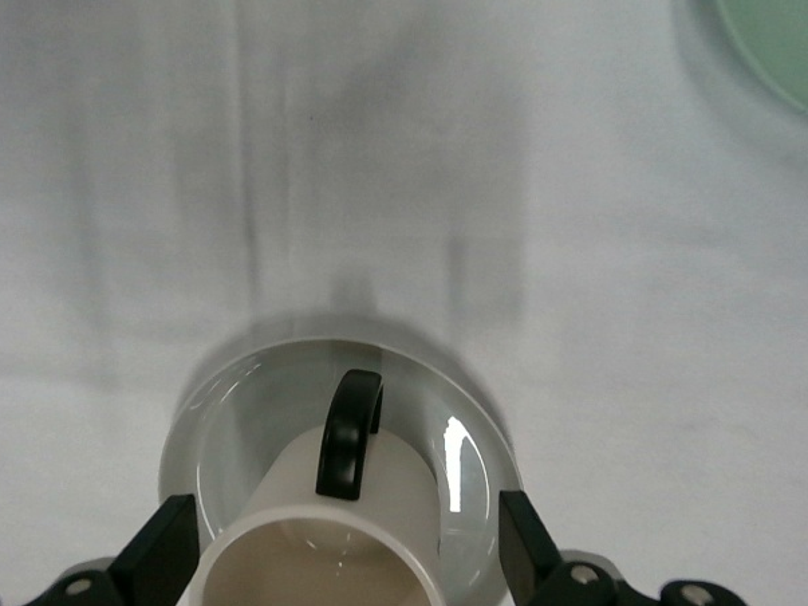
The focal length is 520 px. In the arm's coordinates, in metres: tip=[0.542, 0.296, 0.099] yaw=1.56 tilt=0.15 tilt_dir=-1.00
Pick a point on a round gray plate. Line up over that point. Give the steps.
Round gray plate: pixel (466, 440)
Spot straight below the gripper: (356, 478)
Offset right in the picture ≈ 0.041 m
Offset up in the picture ≈ -0.020 m (measured parallel to the ground, though from here the point appears above the landing spot)
Picture right, in the arm's axes = (cos(yaw), sin(yaw)) = (cos(1.56), sin(1.56)) = (0.011, 1.000)
Picture up, in the arm's axes = (-sin(yaw), cos(yaw)) = (-1.000, 0.011)
Move = offset right * picture right + offset up * picture up = 0.041 * (0.011, 1.000) + (-0.020) * (-1.000, 0.011) = (0.020, 0.041) m
Target = tip + move = (0.542, 0.296) + (0.020, 0.041) = (0.562, 0.337) m
Distance to move = sqrt(0.020^2 + 0.041^2) = 0.046 m
Lined up before moving (within 0.02 m)? 0.046 >= 0.02, so no
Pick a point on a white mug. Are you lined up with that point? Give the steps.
White mug: pixel (331, 551)
Spot straight below the gripper: (356, 478)
Offset right in the picture ≈ -0.025 m
Offset up in the picture ≈ -0.078 m
Picture right, in the arm's axes = (cos(yaw), sin(yaw)) = (cos(1.56), sin(1.56)) = (0.011, 1.000)
Picture up, in the arm's axes = (-sin(yaw), cos(yaw)) = (-1.000, 0.011)
Move = offset right * picture right + offset up * picture up = -0.025 * (0.011, 1.000) + (-0.078) * (-1.000, 0.011) = (0.078, -0.026) m
Target = tip + move = (0.542, 0.296) + (0.078, -0.026) = (0.620, 0.270) m
Distance to move = sqrt(0.078^2 + (-0.026)^2) = 0.082 m
Lined up (within 0.02 m)? 0.082 >= 0.02, so no
